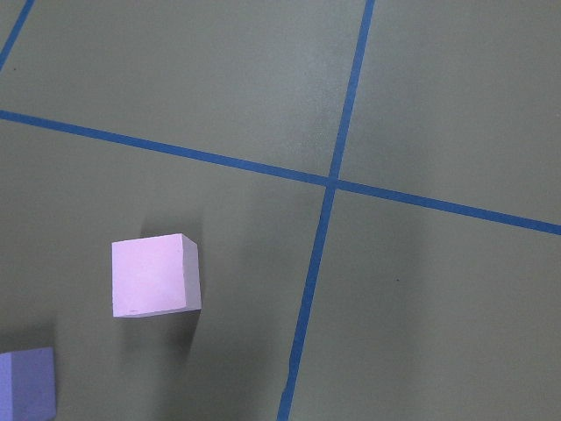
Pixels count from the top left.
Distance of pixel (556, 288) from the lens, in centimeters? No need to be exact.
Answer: about 39 cm
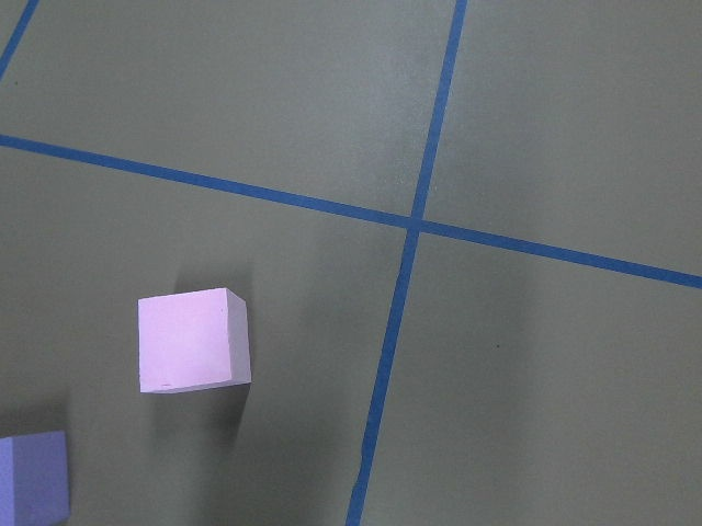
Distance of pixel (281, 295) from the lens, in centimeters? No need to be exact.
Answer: about 40 cm
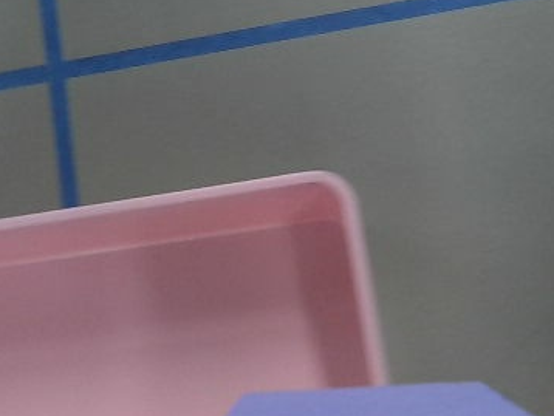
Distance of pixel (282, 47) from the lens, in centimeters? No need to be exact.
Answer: about 38 cm
